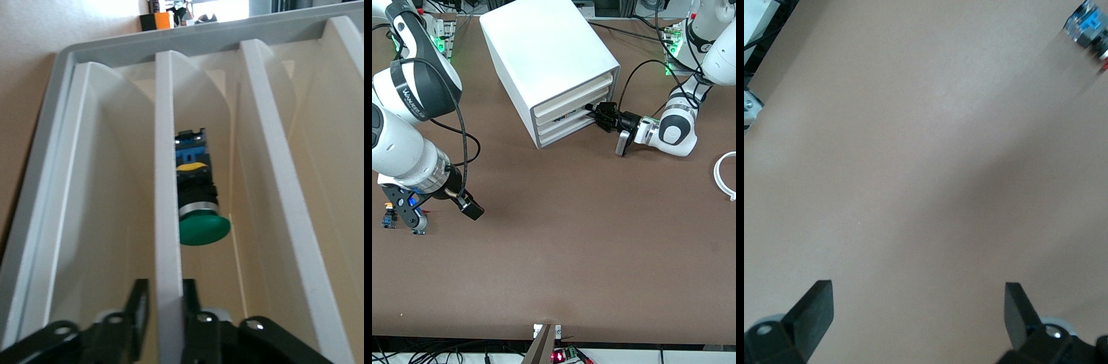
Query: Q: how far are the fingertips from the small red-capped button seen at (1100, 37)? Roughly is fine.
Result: 358 mm
